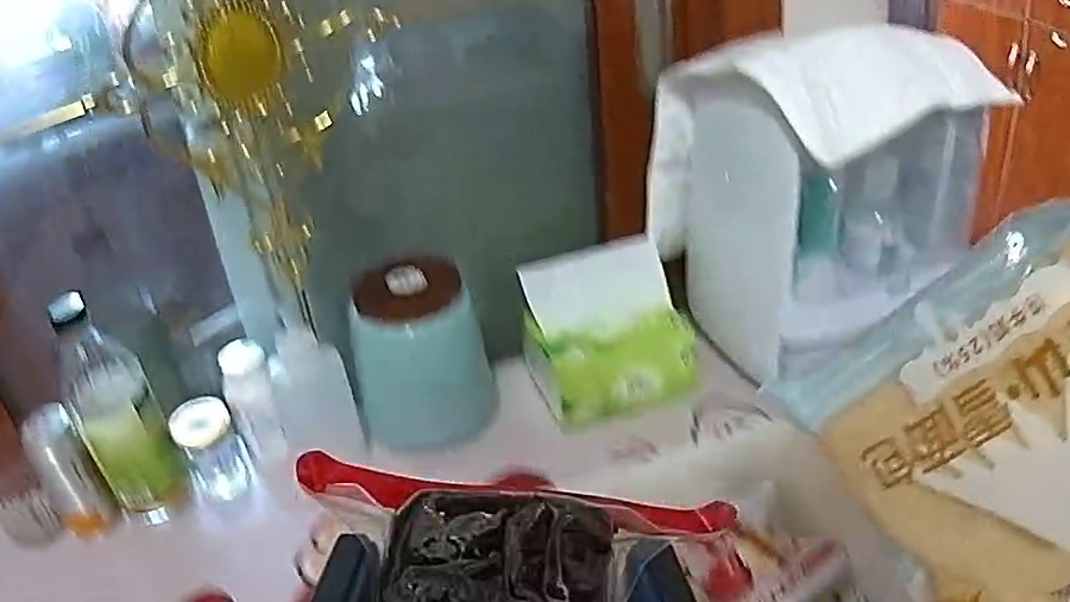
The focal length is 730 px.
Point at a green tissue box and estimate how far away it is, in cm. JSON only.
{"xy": [606, 346], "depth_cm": 59.0}
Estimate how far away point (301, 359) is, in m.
0.537
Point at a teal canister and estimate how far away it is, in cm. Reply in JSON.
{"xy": [414, 351], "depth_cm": 54.7}
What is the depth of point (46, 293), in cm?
53.3
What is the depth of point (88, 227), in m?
0.519
